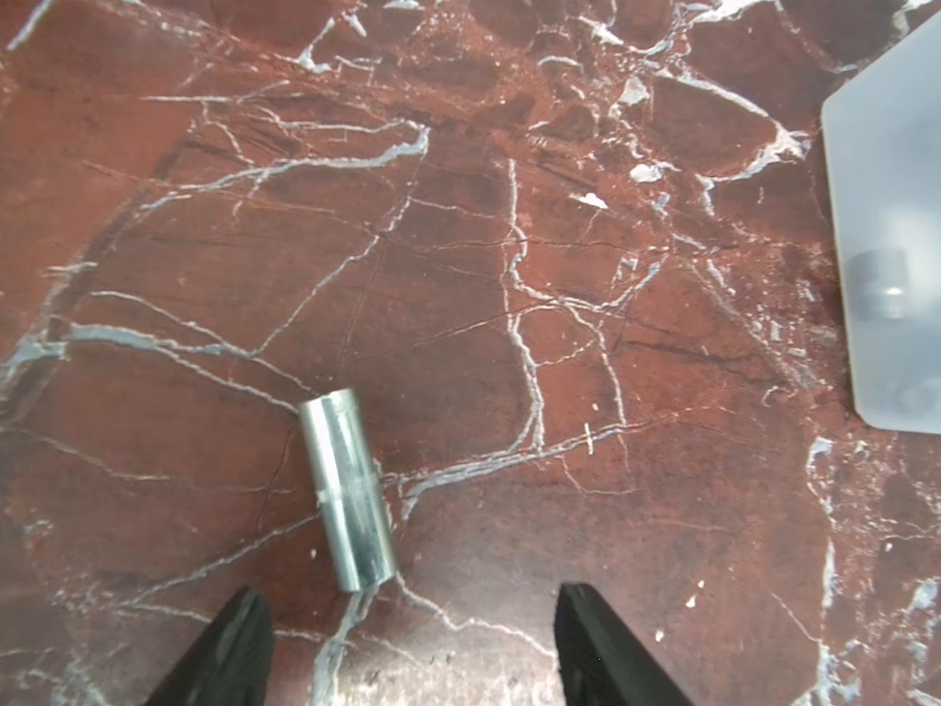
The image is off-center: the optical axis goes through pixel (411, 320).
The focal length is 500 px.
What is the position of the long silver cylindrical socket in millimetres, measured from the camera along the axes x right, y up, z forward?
(-18, -35, 131)

